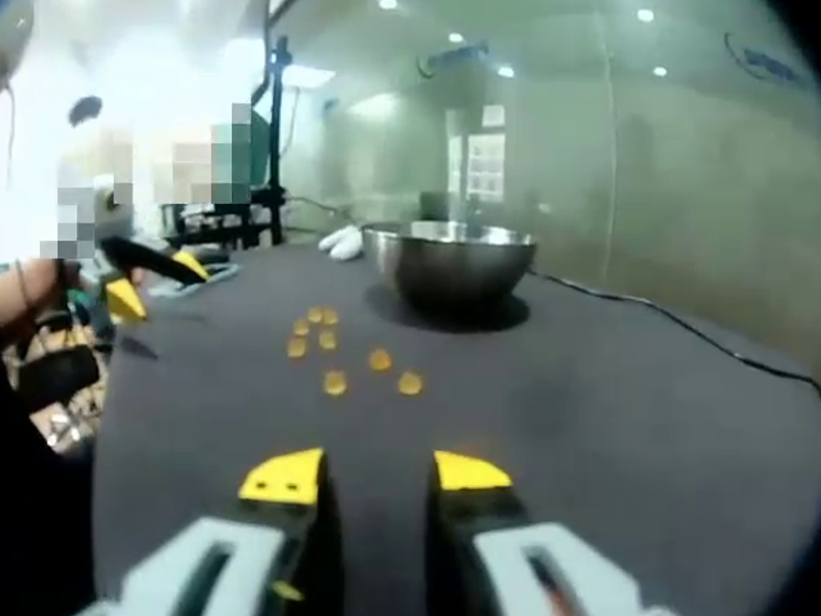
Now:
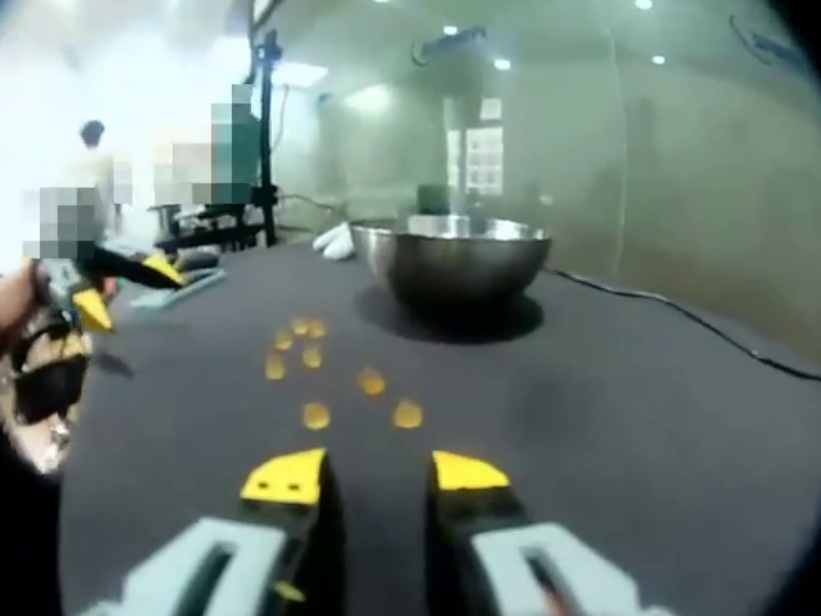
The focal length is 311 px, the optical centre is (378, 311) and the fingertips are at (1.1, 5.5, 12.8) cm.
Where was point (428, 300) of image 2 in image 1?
[431, 299]
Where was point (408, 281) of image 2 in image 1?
[413, 281]
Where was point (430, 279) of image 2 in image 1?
[433, 280]
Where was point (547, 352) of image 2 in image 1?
[538, 349]
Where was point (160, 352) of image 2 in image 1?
[184, 337]
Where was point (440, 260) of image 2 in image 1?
[441, 262]
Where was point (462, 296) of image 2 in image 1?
[461, 296]
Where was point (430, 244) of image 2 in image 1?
[432, 247]
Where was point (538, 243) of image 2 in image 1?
[525, 247]
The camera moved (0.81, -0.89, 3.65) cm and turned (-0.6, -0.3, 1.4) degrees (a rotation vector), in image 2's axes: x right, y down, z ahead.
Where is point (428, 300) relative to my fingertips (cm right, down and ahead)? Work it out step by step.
Same point in image 1: (431, 299)
Lens distortion: small
With the camera's turn undone = (431, 299) rotated by (0.6, 0.3, -1.4) degrees = (432, 294)
Disparity in y = 294 - 300 = -6 px, too small to triangulate
Depth by eye ≈ 25.1 cm
Right of the camera = (x - centre x) · depth / focal length = (428 - 378) · 25.1 / 311 = 4.0 cm
Down from the camera = (y - centre y) · depth / focal length = (300 - 311) · 25.1 / 311 = -0.9 cm
From the fingertips = (right, down, depth) - fingertips = (4.0, -0.9, 25.1) - (1.1, 5.5, 12.8) = (2.9, -6.4, 12.3) cm
Would closing now pinch that exact spot? no
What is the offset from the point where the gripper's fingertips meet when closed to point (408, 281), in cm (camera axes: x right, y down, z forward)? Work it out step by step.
Same point in image 1: (413, 281)
Lens distortion: small
With the camera's turn undone = (413, 281) rotated by (0.6, 0.3, -1.4) degrees = (414, 277)
Disparity in x = 414 - 408 = 6 px, too small to triangulate
Depth by eye ≈ 24.5 cm
Right of the camera = (x - centre x) · depth / focal length = (408 - 378) · 24.5 / 311 = 2.4 cm
Down from the camera = (y - centre y) · depth / focal length = (281 - 311) · 24.5 / 311 = -2.4 cm
From the fingertips = (right, down, depth) - fingertips = (2.4, -2.4, 24.5) - (1.1, 5.5, 12.8) = (1.3, -7.9, 11.7) cm
Would closing now pinch that exact spot? no
